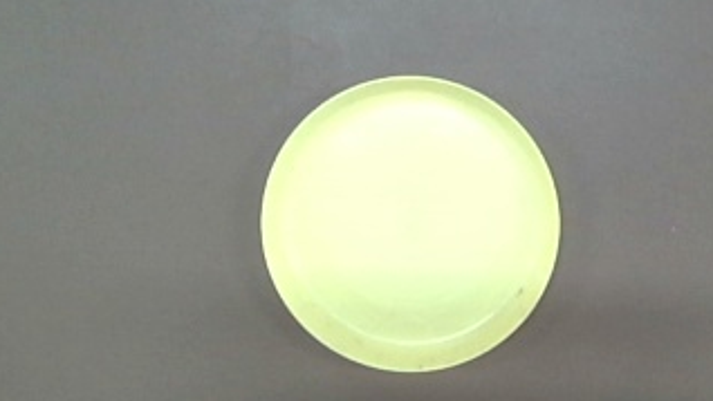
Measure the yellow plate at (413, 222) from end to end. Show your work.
Real size ≈ 18.7 cm
Opposite edges: (261, 224), (559, 224)
Size in pixels = 559 − 261 = 298 px
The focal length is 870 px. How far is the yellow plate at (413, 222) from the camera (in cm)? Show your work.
Distance = focal length × real size ÷ size in pixels = 870 × 18.7 ÷ 298 = 54.6 cm
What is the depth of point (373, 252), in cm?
55.8
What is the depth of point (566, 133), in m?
0.553
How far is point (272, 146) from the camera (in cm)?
55.3
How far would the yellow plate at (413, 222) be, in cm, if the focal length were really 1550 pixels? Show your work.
Distance = focal length × real size ÷ size in pixels = 1550 × 18.7 ÷ 298 = 97.3 cm
